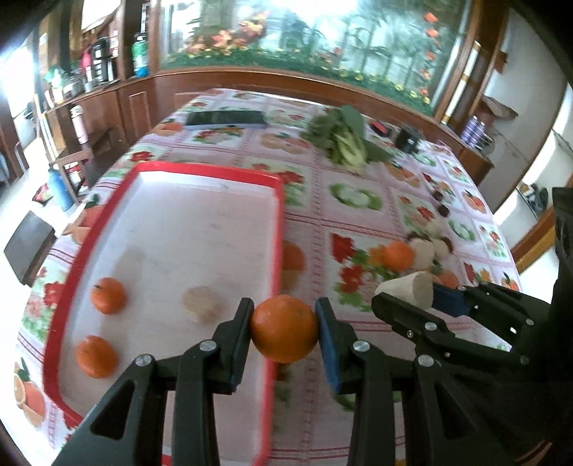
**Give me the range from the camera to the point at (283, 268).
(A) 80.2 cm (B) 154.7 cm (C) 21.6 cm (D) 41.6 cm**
C

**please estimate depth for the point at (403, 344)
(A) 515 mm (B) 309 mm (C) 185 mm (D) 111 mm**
C

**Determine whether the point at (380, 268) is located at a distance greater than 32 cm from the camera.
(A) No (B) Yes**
A

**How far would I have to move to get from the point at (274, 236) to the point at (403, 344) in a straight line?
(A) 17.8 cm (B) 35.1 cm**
A

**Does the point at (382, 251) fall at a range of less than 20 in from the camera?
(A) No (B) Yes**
B

